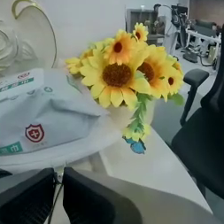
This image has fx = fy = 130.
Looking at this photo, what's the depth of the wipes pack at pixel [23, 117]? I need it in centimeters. roughly 9.7 cm
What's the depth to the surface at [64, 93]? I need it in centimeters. roughly 11.6 cm
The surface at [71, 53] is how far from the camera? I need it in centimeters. roughly 22.5 cm
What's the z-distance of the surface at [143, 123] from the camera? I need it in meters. roughly 0.169 m
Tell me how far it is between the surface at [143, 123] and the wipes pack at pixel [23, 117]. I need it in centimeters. roughly 13.3 cm
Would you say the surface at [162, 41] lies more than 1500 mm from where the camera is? yes
